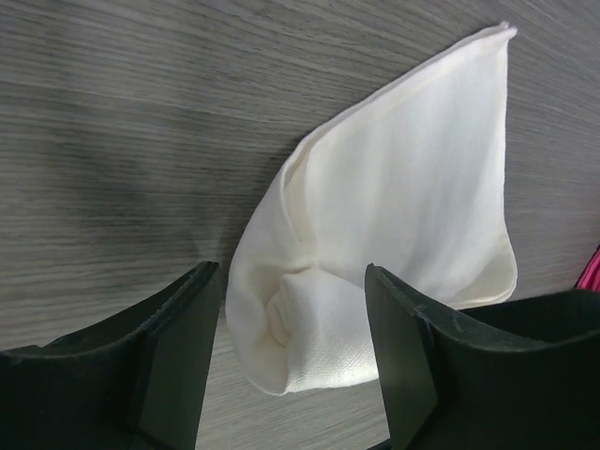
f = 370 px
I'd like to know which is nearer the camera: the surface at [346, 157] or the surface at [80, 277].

the surface at [80, 277]

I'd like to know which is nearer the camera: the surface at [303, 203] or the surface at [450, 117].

the surface at [303, 203]

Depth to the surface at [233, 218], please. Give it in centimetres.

~16.1 centimeters

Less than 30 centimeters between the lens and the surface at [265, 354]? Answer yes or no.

yes

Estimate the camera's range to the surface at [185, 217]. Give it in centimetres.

~14.9 centimeters

